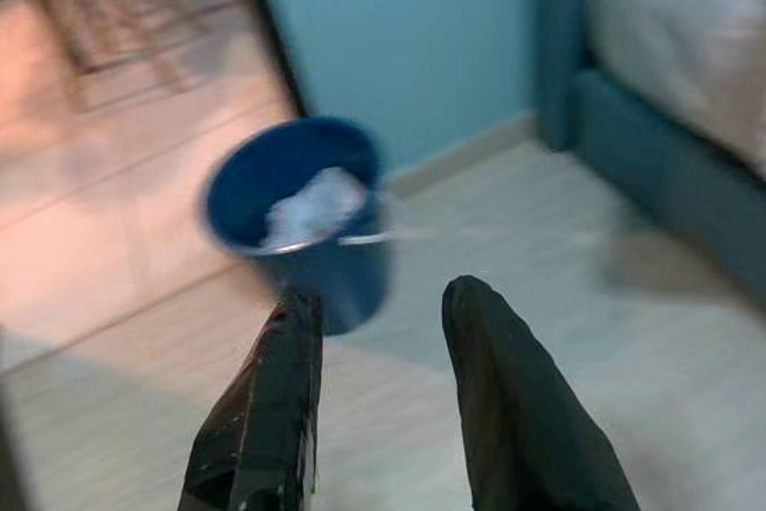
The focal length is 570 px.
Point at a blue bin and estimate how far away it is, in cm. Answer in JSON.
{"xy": [339, 267], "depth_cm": 83.7}
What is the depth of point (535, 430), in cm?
6.8
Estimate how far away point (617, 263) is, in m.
0.944
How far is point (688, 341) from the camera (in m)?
0.847
